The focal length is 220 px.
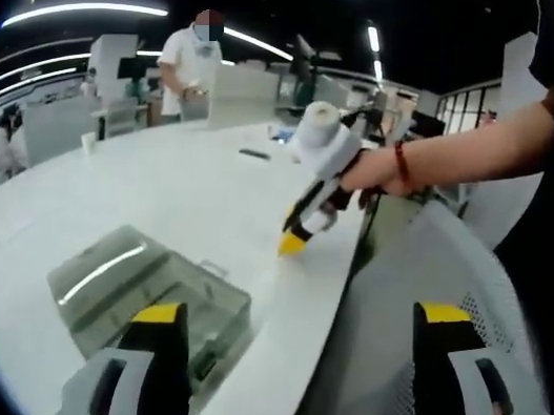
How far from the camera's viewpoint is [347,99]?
16.774ft

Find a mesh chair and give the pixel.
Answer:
(437, 270)

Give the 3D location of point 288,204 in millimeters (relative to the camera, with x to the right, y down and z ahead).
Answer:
(24, -7, 475)

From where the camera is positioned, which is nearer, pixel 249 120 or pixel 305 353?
pixel 305 353

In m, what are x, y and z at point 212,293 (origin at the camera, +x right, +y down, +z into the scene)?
(-0.073, 0.095, 0.229)

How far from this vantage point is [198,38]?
1.097 m

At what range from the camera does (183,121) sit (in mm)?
1362

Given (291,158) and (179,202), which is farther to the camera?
(291,158)

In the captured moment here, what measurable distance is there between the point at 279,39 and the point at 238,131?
15.149ft

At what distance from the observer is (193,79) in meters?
1.201

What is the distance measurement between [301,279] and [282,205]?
20.6cm

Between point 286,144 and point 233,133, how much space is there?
286 mm

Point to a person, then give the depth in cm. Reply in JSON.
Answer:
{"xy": [189, 60], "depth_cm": 113.5}

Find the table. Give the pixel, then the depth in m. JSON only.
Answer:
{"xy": [110, 196], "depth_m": 0.405}

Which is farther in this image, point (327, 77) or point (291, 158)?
point (327, 77)

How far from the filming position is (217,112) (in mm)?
1083

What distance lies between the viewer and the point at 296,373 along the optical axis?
17.3 cm

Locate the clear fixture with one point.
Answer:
(147,291)

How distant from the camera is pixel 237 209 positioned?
42.9 cm

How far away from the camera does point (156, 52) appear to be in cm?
365.4

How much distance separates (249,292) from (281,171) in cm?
44.1
